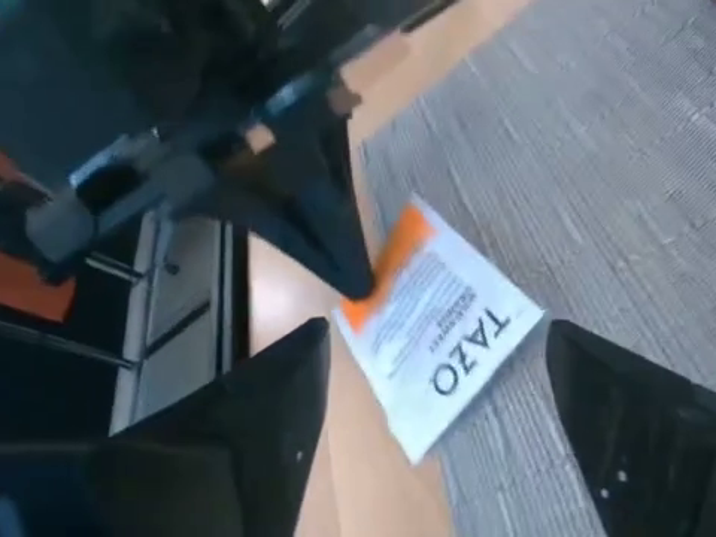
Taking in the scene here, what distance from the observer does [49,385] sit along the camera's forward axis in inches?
77.26

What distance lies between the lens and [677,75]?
5.94 inches

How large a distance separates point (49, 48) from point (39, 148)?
0.029 meters

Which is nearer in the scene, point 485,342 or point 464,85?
point 485,342

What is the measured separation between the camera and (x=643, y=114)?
6.05 inches

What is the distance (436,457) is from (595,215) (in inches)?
3.70

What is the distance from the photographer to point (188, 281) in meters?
2.205

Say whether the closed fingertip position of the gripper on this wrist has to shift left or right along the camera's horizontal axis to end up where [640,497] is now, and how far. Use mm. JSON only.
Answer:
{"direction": "right", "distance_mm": 23}

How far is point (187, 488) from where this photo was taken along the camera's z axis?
4.8 centimetres

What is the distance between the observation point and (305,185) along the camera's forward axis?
18.6cm

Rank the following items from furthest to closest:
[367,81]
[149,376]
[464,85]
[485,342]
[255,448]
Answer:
1. [149,376]
2. [367,81]
3. [464,85]
4. [485,342]
5. [255,448]

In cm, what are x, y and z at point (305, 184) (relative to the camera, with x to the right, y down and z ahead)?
(-2.0, -3.2, 18.6)

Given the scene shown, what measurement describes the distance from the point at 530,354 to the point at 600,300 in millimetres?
27

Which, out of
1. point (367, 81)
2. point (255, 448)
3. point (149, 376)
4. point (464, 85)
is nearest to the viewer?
point (255, 448)

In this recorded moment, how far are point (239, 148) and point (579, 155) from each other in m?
0.119

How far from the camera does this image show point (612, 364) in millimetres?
79

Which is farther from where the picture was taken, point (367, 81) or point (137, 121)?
point (367, 81)

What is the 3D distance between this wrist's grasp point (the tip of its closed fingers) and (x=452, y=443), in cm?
6.1

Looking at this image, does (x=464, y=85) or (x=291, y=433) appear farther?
(x=464, y=85)

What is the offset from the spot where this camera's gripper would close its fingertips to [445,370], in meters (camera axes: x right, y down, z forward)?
(0.010, 0.017, 0.059)

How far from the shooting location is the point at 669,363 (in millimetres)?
121

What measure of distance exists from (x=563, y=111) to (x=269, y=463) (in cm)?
16.5

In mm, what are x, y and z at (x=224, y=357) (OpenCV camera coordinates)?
(-69, 46, 260)

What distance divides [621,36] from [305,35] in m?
0.116

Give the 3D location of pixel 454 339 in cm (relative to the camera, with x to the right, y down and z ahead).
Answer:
(3.4, 2.5, 16.9)

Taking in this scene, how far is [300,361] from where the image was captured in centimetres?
8.4

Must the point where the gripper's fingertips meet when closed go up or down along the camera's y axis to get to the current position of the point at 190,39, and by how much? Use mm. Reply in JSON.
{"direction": "up", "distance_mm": 73}
